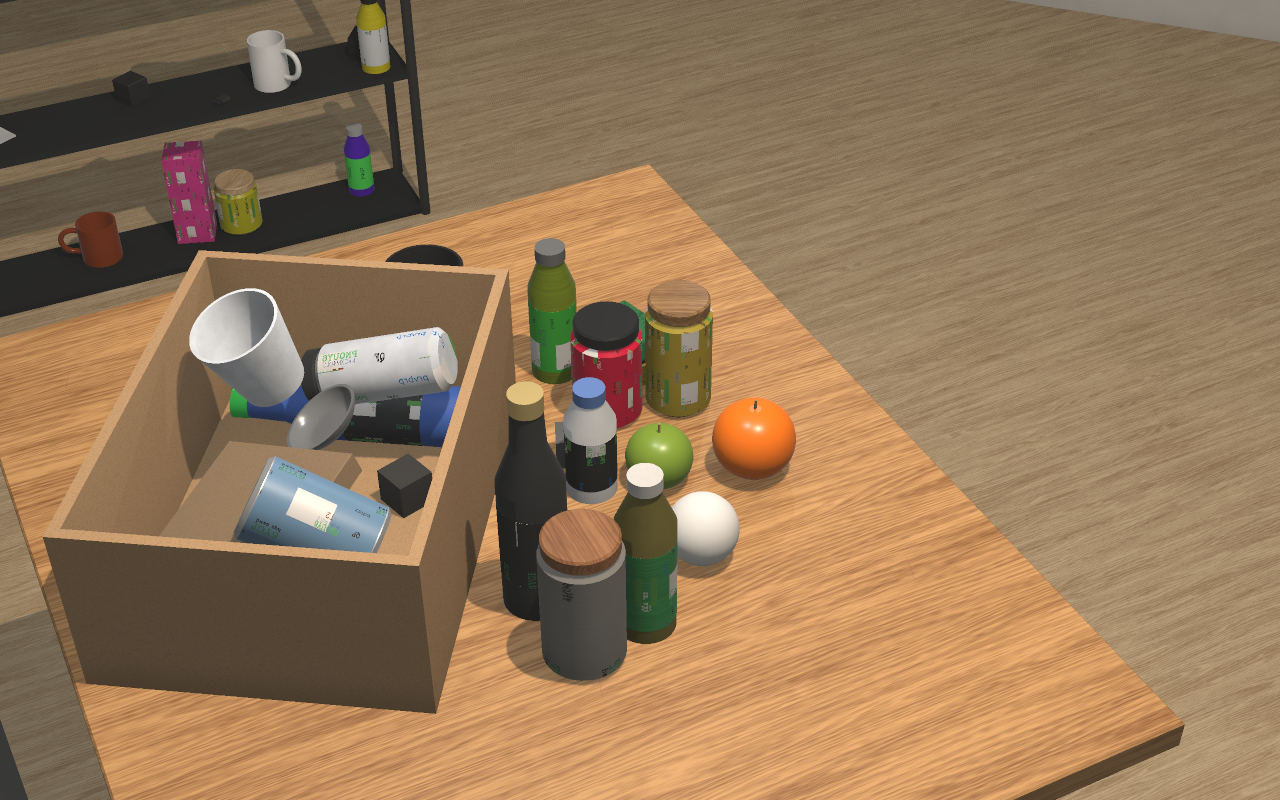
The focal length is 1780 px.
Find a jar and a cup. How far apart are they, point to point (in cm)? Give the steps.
Jar: at (678, 348), depth ≈ 171.1 cm
Cup: at (239, 333), depth ≈ 165.0 cm
Difference across the image ≈ 40.8 cm
Depth difference = 171.1 - 165.0 = 6.1 cm
Straight-line distance = sqrt(difference across the image^2 + depth difference^2) = sqrt(40.8^2 + 6.1^2) = 41.3 cm
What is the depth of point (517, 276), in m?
1.96
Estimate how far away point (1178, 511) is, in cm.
274.3
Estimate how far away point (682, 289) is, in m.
1.72
